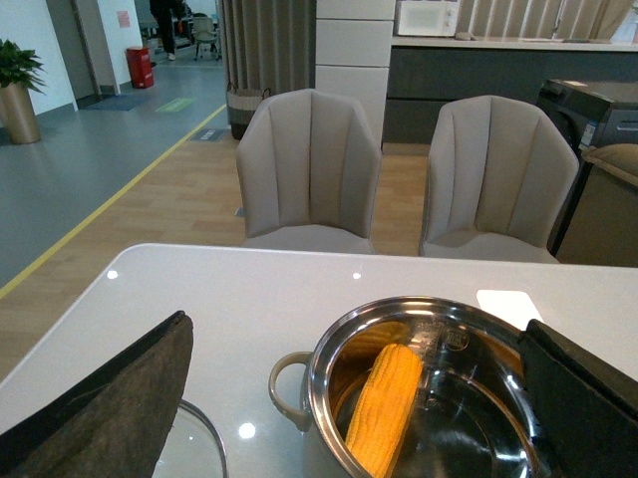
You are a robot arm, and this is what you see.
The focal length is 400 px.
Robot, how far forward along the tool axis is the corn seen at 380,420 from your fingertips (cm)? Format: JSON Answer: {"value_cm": 16}
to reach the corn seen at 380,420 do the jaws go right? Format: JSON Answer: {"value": true}
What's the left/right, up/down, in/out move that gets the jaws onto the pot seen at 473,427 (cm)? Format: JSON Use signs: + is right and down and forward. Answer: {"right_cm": 15, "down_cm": 30, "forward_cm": 18}
